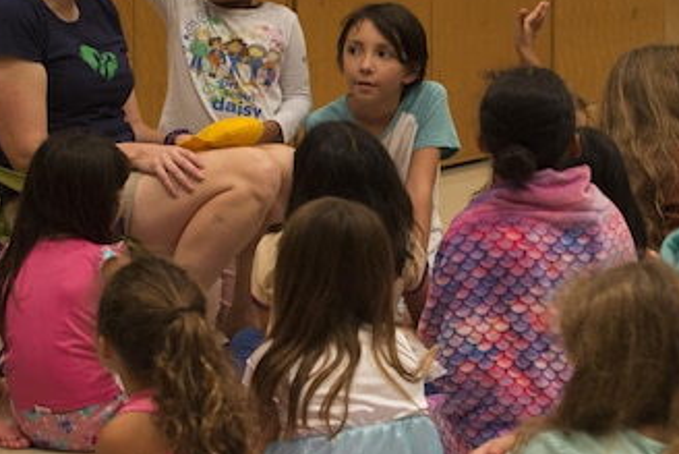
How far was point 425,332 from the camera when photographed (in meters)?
3.74

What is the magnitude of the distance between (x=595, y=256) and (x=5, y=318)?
42.2 inches

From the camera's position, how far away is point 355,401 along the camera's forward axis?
3.32 meters

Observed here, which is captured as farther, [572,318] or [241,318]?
[241,318]

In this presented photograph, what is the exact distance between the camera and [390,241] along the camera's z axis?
11.2 ft

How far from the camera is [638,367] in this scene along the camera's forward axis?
259 centimetres

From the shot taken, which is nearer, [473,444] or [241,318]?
[473,444]

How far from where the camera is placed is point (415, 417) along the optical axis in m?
3.36

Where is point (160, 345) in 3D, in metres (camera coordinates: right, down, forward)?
(-0.25, 0.16, 3.02)

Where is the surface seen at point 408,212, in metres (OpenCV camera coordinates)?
(0.12, -0.03, 3.89)

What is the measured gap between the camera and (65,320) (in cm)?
388

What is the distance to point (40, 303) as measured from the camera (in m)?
3.88

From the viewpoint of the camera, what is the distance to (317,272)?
326 centimetres

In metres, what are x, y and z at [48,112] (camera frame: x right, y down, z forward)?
(-0.59, -0.23, 4.46)

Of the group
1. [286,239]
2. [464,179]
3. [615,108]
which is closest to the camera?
[286,239]

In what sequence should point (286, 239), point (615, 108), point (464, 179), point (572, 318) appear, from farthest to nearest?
point (464, 179) > point (615, 108) > point (286, 239) > point (572, 318)

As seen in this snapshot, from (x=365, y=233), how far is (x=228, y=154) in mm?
1255

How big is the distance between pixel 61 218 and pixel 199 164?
57 cm

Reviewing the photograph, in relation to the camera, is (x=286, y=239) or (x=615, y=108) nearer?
(x=286, y=239)

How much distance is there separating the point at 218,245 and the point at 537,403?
993 mm

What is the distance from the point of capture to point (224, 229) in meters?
4.38

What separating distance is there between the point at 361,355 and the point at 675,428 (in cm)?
83

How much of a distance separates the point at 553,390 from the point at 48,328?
0.91 m
